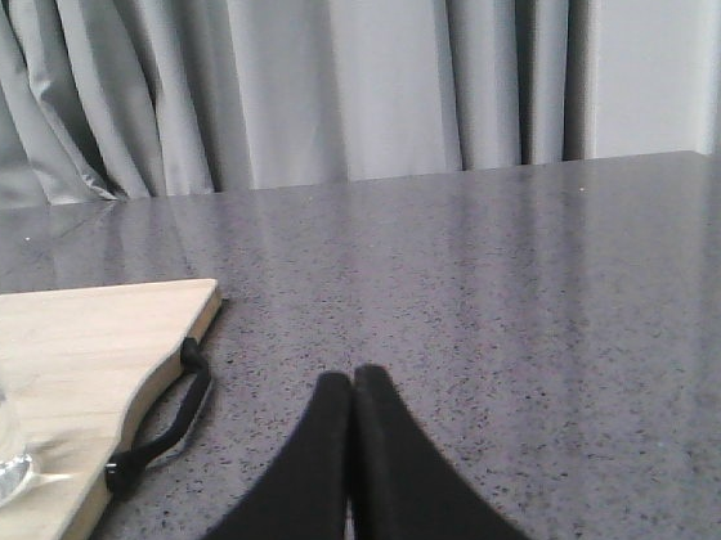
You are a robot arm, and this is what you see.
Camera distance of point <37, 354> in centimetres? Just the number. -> 35.3
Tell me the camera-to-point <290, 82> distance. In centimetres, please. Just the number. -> 70.2
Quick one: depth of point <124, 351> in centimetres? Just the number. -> 34.5
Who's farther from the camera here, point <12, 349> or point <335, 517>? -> point <12, 349>
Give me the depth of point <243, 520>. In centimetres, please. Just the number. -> 7.0
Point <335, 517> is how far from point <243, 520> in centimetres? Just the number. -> 1.0
